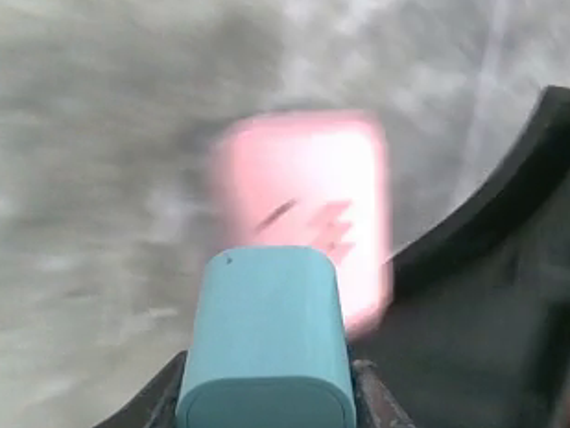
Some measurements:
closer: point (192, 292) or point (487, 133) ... point (192, 292)
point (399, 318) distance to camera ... 21 cm
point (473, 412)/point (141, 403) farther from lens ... point (473, 412)
